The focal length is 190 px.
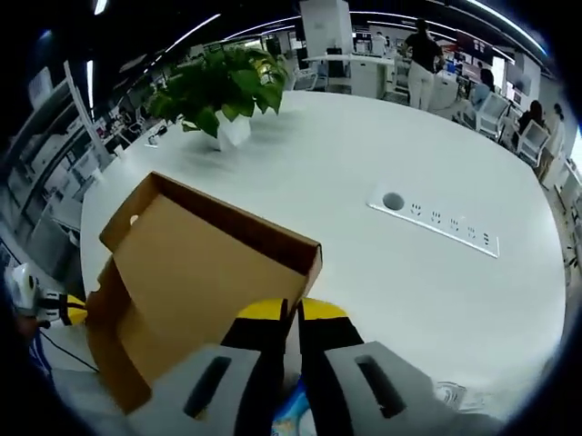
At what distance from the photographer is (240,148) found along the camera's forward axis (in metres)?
0.503

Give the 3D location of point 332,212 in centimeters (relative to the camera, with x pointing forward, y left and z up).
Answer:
(31.4, -6.7, 0.4)

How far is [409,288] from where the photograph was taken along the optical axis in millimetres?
211

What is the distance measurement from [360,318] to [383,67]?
319.0 cm

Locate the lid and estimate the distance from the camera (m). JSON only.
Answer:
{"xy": [195, 263], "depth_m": 0.181}

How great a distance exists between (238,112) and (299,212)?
28.3 cm

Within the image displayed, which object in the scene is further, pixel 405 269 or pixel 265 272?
pixel 405 269

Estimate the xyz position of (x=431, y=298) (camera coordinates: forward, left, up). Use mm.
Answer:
(193, -191, -115)

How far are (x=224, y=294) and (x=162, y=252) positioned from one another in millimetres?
112

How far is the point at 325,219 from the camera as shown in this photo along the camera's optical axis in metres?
0.307

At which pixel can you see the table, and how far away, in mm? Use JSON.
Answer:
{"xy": [382, 272], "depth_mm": 234}

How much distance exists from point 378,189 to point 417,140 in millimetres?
264

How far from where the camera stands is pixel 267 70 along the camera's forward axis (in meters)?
0.383

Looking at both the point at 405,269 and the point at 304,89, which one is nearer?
the point at 405,269

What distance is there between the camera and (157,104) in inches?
13.95

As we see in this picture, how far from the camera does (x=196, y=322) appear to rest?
144 millimetres

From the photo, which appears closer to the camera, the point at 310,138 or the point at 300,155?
the point at 300,155

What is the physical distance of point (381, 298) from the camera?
8.36 inches

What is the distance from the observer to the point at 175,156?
0.578 metres
